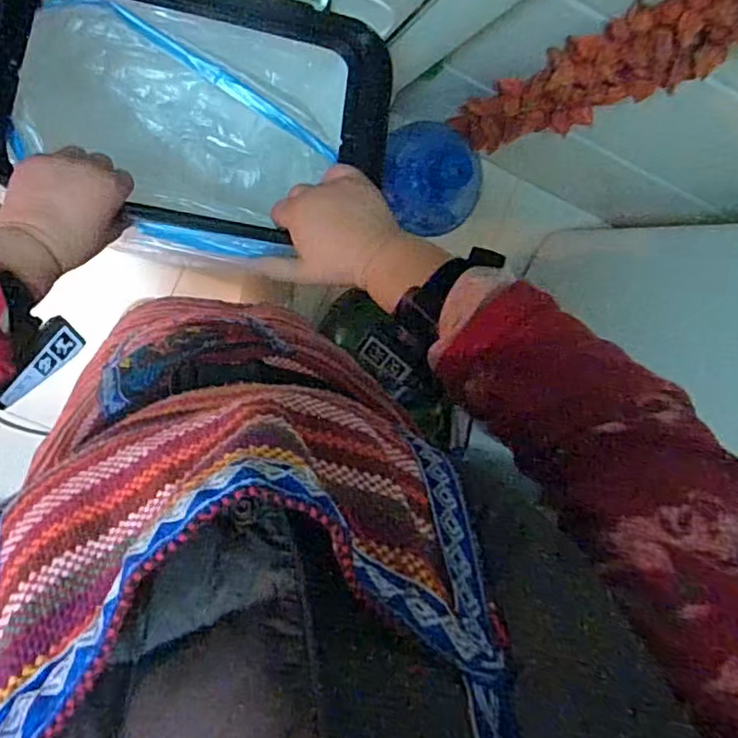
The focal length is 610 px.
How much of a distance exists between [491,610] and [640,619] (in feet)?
0.217

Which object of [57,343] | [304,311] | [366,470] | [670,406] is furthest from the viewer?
[304,311]

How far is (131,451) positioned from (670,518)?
22.2 centimetres

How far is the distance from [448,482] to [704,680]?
98mm

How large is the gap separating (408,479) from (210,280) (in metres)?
1.086

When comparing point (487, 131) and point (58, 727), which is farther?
point (487, 131)

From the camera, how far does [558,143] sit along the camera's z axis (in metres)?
1.337

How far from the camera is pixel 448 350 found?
0.397 m

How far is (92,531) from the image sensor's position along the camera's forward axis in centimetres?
21.6

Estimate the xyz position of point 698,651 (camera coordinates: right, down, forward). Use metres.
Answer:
(0.105, 0.090, 0.247)

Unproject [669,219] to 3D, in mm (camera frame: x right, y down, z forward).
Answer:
(550, -297, 1249)

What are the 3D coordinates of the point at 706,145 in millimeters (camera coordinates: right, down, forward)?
(544, -381, 1082)

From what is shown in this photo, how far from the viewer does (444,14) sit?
0.733m

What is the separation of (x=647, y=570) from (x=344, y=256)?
258mm

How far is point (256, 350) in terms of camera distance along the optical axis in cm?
39.9

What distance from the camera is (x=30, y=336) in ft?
1.228

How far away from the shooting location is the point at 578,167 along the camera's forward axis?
1.343 m

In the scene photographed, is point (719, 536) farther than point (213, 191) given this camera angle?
No

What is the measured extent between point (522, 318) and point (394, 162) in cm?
75.6

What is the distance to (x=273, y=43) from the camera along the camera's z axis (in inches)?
21.75

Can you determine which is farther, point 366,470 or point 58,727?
point 366,470

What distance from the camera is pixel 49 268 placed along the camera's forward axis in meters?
0.368

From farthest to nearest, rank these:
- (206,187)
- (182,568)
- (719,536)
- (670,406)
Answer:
(206,187)
(670,406)
(719,536)
(182,568)
